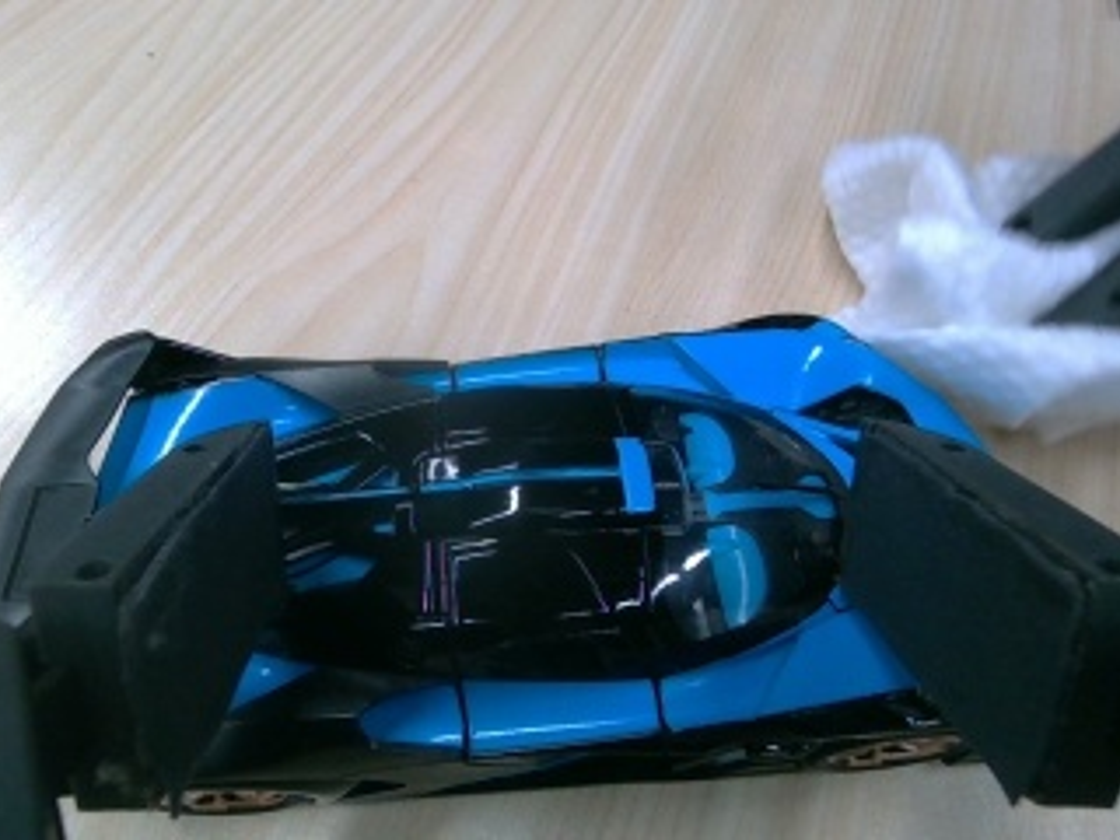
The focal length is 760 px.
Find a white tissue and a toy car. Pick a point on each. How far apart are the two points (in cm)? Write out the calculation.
White tissue: pixel (960, 278), depth ~ 12.2 cm
Toy car: pixel (568, 621), depth ~ 8.8 cm
Offset across the image ~ 8.1 cm
Depth offset = 12.2 - 8.8 = 3.4 cm
Total distance = sqrt(offset across the image**2 + depth offset**2) = sqrt(8.1**2 + 3.4**2) = 8.8 cm
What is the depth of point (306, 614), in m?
0.090
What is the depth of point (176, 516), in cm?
7.1
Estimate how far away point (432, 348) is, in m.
0.160
